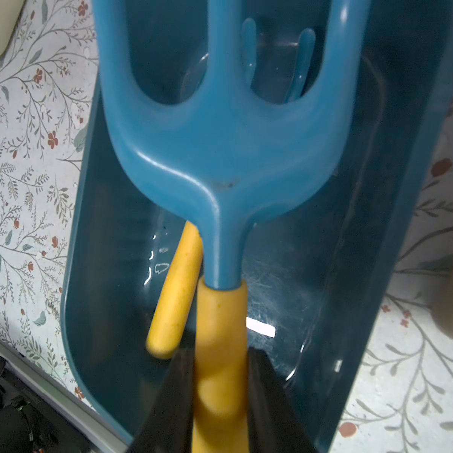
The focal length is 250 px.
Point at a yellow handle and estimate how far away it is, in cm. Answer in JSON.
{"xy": [221, 337], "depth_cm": 7.5}
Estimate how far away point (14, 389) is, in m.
0.305
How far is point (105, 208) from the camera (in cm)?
17.2
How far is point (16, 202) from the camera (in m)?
0.316
